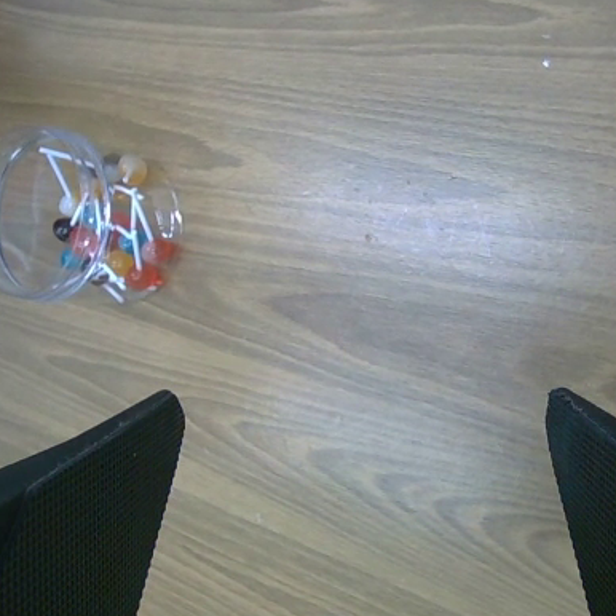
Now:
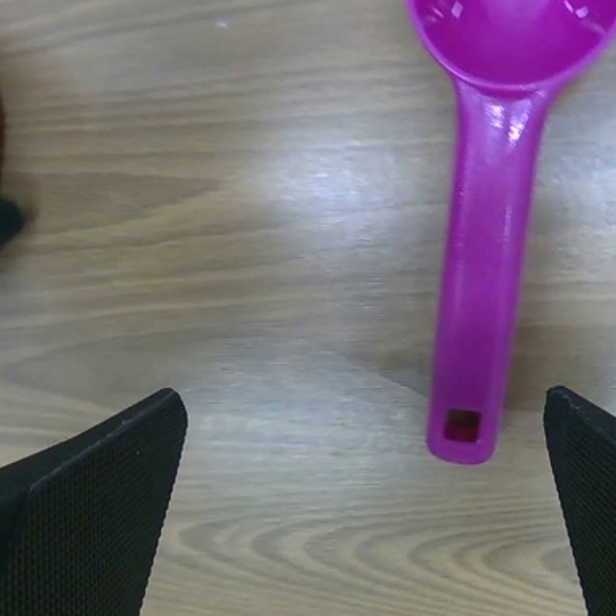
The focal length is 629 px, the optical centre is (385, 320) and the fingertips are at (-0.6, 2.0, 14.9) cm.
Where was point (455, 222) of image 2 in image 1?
out of view
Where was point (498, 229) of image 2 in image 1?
out of view
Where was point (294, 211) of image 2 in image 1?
[563, 231]
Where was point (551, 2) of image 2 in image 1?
out of view
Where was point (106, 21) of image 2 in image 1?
[445, 42]
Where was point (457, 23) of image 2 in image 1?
out of view
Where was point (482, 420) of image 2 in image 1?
out of view
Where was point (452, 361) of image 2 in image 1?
out of view
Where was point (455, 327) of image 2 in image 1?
out of view
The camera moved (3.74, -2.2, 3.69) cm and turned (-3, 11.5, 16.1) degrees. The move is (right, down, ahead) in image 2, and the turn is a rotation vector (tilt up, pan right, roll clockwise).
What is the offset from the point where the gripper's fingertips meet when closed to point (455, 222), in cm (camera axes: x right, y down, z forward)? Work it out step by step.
Same point in image 1: out of view, so can't triangulate
Depth by eye ~ 17.3 cm
Right of the camera = (x - centre x) * depth / focal length = (455 - 385) * 17.3 / 629 = 1.9 cm
Down from the camera = (y - centre y) * depth / focal length = (222 - 320) * 17.3 / 629 = -2.7 cm
Offset = (right, down, depth) - fingertips = (1.9, -2.7, 17.3) - (-0.6, 2.0, 14.9) = (2.5, -4.7, 2.4) cm
Would the fingertips close on that exact spot? no
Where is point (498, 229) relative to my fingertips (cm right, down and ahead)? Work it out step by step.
Same point in image 1: out of view, so can't triangulate
Depth by eye ~ 16.8 cm
Right of the camera = (x - centre x) * depth / focal length = (498 - 385) * 16.8 / 629 = 3.0 cm
Down from the camera = (y - centre y) * depth / focal length = (229 - 320) * 16.8 / 629 = -2.4 cm
Offset = (right, down, depth) - fingertips = (3.0, -2.4, 16.8) - (-0.6, 2.0, 14.9) = (3.6, -4.4, 1.9) cm
Would the fingertips close on that exact spot? no
